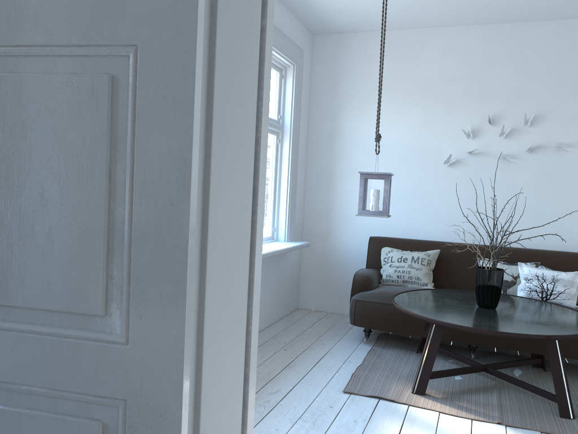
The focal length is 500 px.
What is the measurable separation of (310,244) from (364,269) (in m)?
0.83

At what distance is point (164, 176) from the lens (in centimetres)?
99

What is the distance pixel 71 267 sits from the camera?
3.42 feet

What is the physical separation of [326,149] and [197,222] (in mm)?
4145

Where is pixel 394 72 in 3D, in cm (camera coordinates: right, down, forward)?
(101, -148, 481)

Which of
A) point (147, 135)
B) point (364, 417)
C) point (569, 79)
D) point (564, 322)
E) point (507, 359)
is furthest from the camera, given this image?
point (569, 79)

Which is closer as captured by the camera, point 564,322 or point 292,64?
point 564,322

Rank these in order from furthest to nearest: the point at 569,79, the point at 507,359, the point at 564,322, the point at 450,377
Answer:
1. the point at 569,79
2. the point at 507,359
3. the point at 450,377
4. the point at 564,322

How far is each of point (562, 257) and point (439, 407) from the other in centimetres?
202

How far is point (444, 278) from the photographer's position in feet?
14.6

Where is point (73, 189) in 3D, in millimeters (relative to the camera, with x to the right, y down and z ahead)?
(-445, -76, 1031)

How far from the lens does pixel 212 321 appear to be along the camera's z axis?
1.11m

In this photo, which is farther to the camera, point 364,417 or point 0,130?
point 364,417

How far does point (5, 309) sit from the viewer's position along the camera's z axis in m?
1.09

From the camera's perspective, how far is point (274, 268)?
4541 millimetres

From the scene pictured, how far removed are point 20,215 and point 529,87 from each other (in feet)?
14.6

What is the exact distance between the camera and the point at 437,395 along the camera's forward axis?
3114mm

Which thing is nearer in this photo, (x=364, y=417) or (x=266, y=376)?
(x=364, y=417)

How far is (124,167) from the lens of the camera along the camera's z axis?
1013mm

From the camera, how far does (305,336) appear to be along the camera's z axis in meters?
4.24

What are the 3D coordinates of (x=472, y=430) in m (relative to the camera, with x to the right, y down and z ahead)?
(0.98, 1.09, 2.67)

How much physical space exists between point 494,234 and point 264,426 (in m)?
2.97

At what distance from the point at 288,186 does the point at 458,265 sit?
1.67 meters
